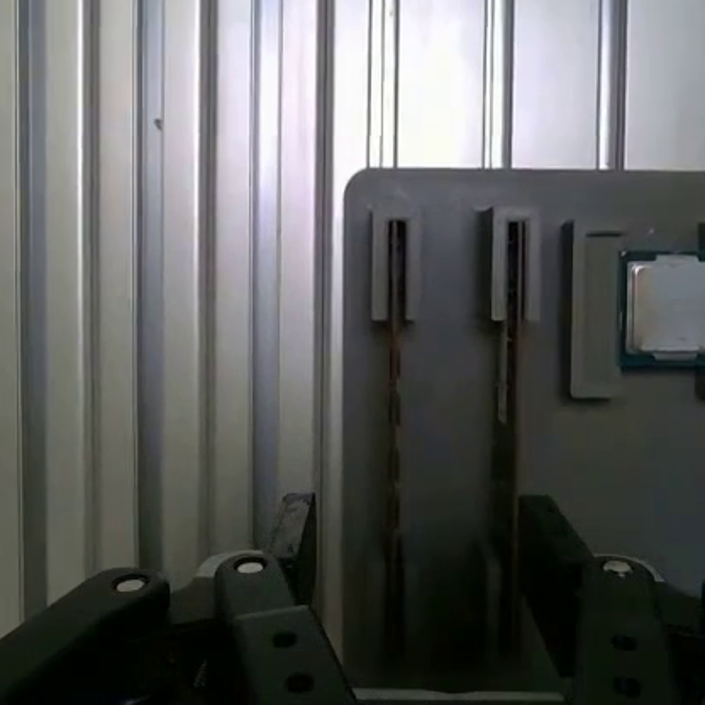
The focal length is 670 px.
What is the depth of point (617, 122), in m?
0.23
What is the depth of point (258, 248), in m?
0.23
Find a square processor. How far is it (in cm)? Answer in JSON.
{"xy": [671, 314], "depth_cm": 21.1}
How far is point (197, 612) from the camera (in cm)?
10.1
